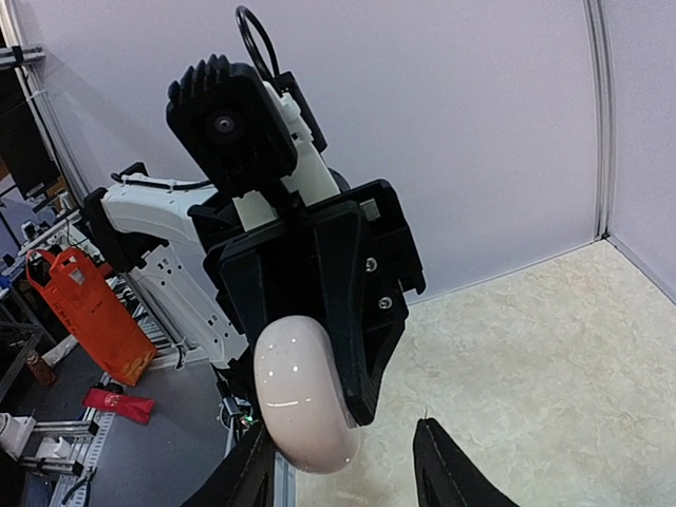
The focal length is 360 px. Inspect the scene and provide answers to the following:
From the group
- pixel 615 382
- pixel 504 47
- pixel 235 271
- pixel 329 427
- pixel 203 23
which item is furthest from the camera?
pixel 504 47

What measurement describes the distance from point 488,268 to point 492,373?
276mm

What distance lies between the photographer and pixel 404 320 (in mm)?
166

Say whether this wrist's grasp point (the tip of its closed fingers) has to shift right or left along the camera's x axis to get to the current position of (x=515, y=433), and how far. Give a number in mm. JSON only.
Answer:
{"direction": "right", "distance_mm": 240}

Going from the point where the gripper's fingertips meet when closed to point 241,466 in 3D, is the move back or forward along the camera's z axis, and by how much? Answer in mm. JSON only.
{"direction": "back", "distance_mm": 25}

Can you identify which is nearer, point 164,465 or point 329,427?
point 329,427

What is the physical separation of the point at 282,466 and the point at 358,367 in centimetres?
49.0

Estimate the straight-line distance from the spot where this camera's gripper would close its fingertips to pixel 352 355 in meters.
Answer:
0.02

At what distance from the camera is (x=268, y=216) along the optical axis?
0.611 feet

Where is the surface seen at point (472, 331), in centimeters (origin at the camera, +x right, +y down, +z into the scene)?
(23.3, 13.9, 59.3)

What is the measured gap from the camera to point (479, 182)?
626 mm

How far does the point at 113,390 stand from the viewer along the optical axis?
0.70 metres

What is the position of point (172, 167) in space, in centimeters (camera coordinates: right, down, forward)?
(-29.6, -15.0, 58.2)

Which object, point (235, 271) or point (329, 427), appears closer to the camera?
point (329, 427)

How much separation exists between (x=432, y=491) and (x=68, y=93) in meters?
0.75

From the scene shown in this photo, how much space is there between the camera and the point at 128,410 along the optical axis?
63.6cm

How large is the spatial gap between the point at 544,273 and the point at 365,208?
0.62 meters

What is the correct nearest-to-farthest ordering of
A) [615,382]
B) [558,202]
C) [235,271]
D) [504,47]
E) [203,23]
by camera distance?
[235,271] → [615,382] → [203,23] → [504,47] → [558,202]

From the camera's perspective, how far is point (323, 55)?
50.4 cm

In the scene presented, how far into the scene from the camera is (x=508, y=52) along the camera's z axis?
1.656 ft

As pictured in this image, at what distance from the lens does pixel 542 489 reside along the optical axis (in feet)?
1.09

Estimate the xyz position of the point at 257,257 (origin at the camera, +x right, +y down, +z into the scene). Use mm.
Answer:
(-36, 2, 154)

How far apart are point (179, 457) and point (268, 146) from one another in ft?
2.06

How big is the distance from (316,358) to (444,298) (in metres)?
0.63

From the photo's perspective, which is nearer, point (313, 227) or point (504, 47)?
point (313, 227)

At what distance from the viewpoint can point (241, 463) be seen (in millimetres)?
69

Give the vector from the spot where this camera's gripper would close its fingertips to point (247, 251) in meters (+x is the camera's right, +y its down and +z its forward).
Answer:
(-0.043, -0.053, 0.067)
